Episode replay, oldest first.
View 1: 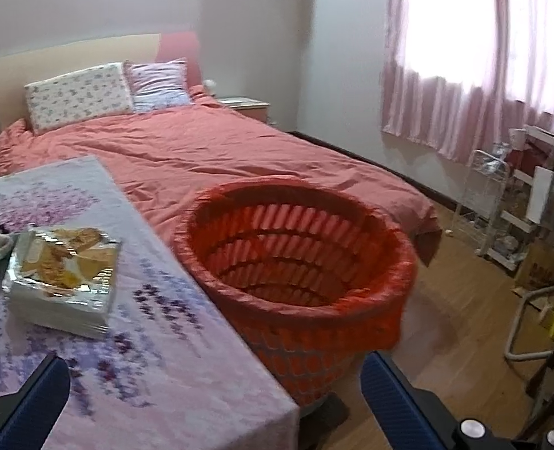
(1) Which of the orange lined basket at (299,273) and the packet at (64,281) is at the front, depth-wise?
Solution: the packet
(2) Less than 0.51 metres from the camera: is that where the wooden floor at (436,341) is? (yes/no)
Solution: no
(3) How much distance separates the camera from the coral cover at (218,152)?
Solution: 1.44 metres
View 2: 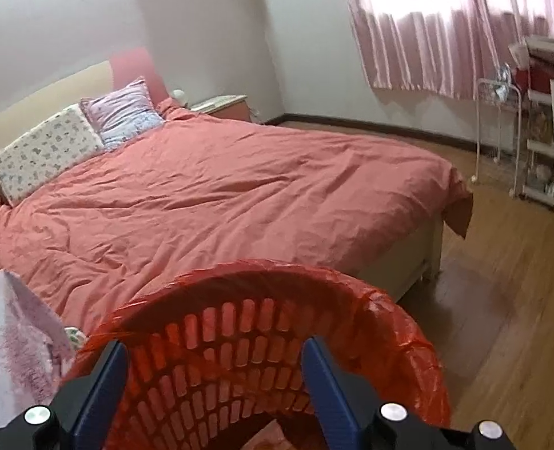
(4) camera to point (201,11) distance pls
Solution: 2.35 metres
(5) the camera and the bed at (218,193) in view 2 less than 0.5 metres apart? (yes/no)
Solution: no
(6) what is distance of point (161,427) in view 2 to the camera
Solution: 0.30 metres
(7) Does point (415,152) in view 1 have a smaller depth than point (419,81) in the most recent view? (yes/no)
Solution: no
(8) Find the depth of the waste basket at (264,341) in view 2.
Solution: 0.34 metres
